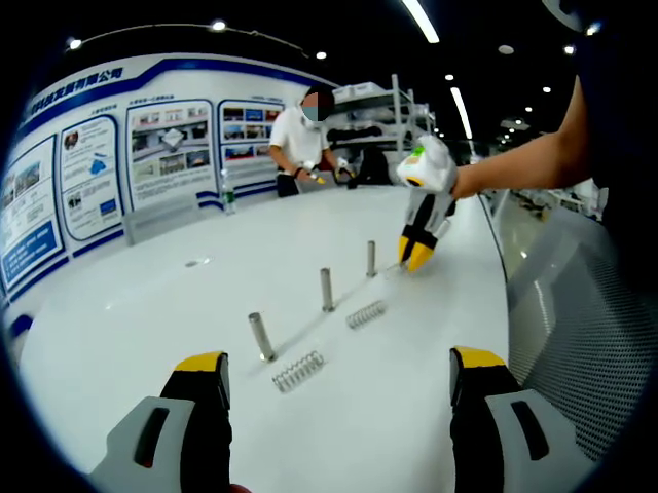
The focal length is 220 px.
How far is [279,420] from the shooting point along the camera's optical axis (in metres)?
0.134

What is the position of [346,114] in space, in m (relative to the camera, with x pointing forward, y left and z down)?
(2.835, -0.178, -2.095)

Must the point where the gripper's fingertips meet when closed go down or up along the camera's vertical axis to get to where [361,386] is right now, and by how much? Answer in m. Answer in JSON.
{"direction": "down", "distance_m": 0.060}

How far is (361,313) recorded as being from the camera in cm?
25.0

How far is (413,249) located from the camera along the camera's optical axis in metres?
0.316

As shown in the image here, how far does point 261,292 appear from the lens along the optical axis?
320 millimetres

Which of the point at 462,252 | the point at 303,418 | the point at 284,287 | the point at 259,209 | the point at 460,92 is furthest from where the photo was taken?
the point at 460,92

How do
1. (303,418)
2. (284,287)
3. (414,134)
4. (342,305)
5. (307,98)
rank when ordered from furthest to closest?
(414,134), (307,98), (284,287), (342,305), (303,418)

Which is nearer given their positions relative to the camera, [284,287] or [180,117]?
[284,287]

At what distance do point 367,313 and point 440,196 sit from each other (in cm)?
20.0

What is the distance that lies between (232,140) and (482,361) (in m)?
2.520

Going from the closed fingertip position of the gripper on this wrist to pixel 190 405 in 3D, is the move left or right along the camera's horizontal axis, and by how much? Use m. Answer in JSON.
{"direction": "left", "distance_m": 0.056}

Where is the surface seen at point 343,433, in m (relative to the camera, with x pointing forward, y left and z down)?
(0.123, -0.007, 0.138)

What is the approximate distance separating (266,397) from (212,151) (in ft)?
7.619

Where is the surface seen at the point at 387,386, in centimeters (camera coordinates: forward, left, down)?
(16.3, -4.6, 11.9)

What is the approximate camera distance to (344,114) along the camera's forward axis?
2.834 m

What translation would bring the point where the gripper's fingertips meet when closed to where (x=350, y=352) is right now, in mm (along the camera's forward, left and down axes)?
(90, -12, 44)

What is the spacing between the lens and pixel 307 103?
1.163m

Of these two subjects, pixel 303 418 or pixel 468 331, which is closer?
pixel 303 418

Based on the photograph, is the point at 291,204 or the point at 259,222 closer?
the point at 259,222

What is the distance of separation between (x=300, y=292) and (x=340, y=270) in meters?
0.088

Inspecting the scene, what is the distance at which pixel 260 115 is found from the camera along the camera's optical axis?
2085 mm

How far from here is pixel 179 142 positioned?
1467 millimetres

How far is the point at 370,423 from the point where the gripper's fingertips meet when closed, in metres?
0.080

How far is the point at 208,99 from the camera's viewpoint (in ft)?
5.003

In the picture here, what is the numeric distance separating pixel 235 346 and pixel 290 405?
3.95 inches

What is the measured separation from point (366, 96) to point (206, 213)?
2126mm
